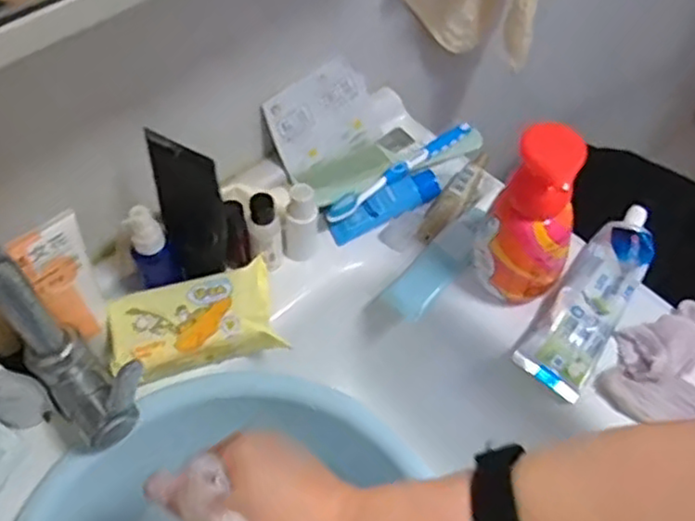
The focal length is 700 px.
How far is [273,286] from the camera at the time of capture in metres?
0.607

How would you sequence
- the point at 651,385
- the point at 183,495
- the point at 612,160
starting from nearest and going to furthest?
the point at 183,495, the point at 651,385, the point at 612,160

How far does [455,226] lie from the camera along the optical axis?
0.615 metres

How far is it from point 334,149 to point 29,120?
0.265m

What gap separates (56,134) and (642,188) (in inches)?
34.86

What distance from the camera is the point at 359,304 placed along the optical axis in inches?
24.46

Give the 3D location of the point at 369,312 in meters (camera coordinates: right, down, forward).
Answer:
(0.020, 0.047, 0.622)

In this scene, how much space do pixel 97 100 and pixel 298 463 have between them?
0.374 meters

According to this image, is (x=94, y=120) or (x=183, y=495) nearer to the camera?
(x=183, y=495)

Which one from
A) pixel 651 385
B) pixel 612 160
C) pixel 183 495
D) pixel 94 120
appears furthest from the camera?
pixel 612 160

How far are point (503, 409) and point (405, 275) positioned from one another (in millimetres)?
143

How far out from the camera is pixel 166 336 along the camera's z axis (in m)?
0.518

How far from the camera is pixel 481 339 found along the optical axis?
0.607 meters

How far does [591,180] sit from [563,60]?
0.678 m

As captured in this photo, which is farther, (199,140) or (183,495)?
(199,140)

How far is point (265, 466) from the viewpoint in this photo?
0.364m

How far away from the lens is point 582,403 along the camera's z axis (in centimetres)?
54.4

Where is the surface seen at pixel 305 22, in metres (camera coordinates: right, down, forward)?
(-0.035, -0.197, 0.578)

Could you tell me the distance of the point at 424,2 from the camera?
25.47 inches

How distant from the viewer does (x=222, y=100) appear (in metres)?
0.601

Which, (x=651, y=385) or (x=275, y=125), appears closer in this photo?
(x=651, y=385)

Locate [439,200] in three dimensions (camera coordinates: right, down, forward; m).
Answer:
(0.083, -0.054, 0.630)

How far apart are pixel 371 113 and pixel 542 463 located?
0.445m
